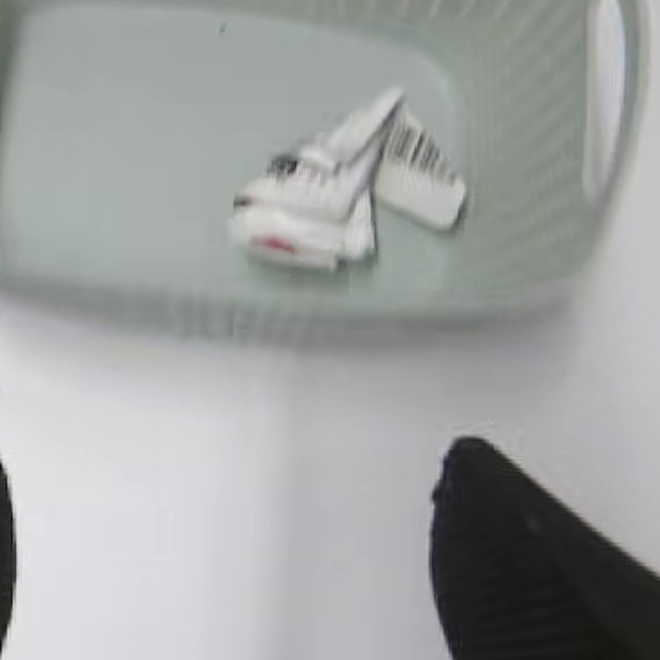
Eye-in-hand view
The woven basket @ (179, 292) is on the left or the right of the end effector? left
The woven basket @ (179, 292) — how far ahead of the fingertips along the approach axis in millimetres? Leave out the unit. 103
